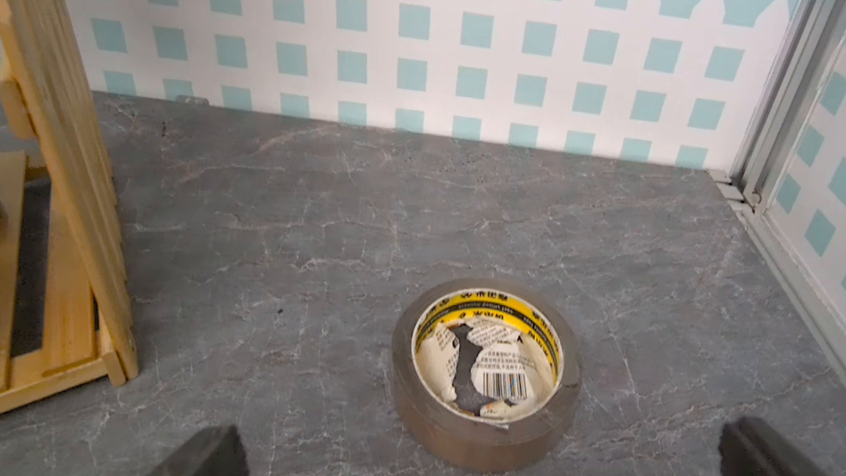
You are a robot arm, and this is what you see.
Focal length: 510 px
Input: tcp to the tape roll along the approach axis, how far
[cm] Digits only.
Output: 14
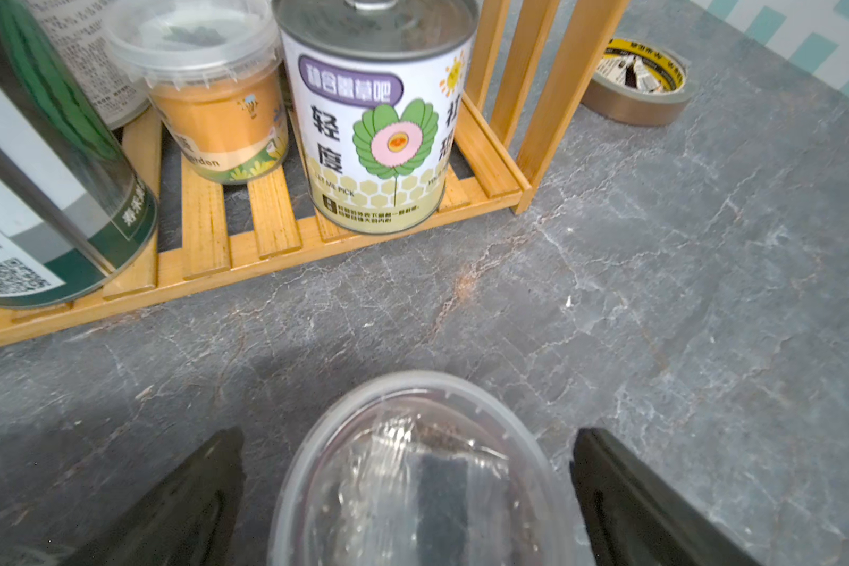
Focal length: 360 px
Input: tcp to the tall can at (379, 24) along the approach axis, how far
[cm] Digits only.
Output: 8
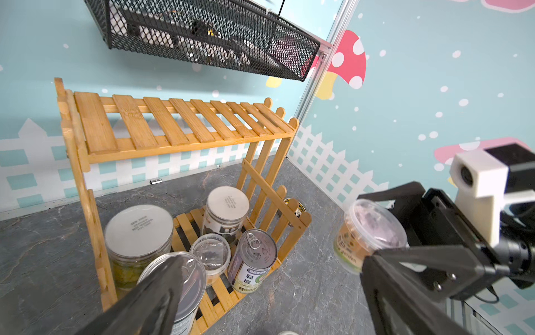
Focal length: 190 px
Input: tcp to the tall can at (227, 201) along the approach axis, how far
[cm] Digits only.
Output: 24
